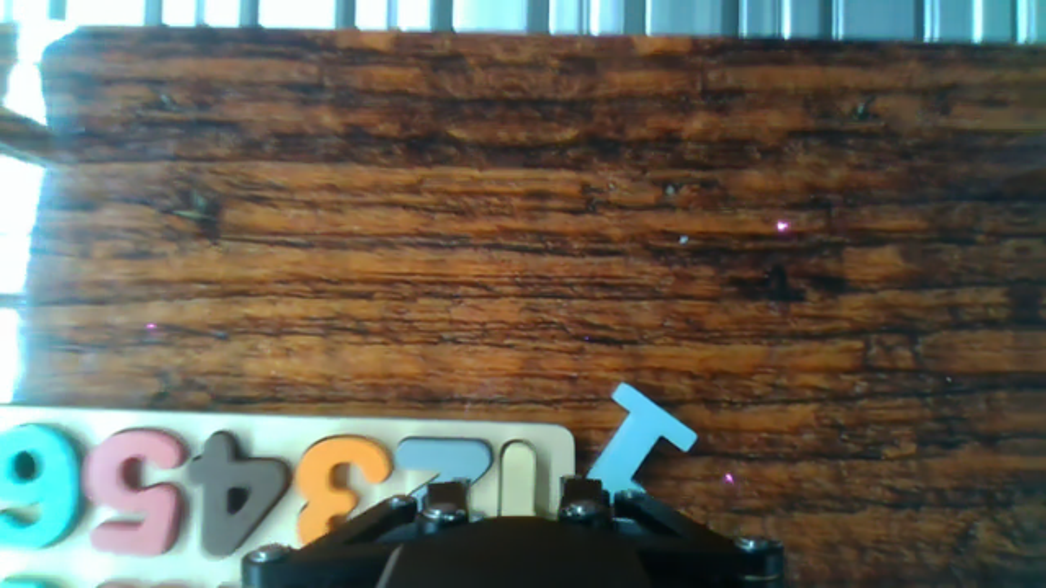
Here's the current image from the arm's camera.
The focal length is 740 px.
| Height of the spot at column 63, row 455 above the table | 1.7 cm. |
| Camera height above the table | 29.2 cm. |
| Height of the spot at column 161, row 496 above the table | 1.6 cm. |
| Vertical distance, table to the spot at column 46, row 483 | 1.7 cm. |
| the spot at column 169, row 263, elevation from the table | 0.0 cm. |
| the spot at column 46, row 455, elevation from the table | 1.7 cm. |
